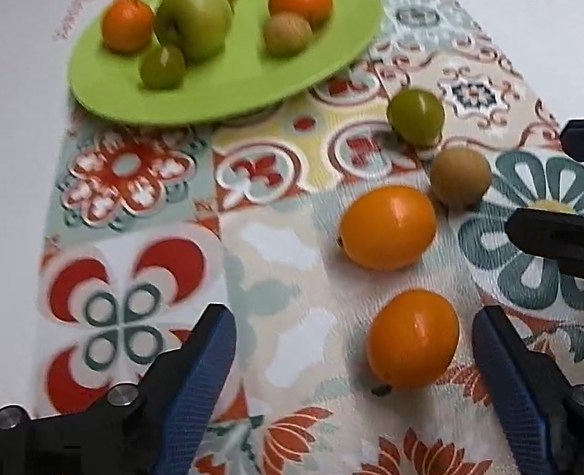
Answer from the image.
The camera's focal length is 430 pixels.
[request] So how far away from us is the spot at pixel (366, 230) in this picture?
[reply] approximately 6.1 inches
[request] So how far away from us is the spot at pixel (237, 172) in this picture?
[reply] approximately 8.2 inches
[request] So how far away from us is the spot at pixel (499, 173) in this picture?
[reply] approximately 7.5 inches
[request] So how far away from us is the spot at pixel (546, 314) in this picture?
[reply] approximately 6.0 inches
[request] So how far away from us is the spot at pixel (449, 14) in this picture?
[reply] approximately 10.6 inches
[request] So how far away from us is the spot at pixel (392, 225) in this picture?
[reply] approximately 6.0 inches
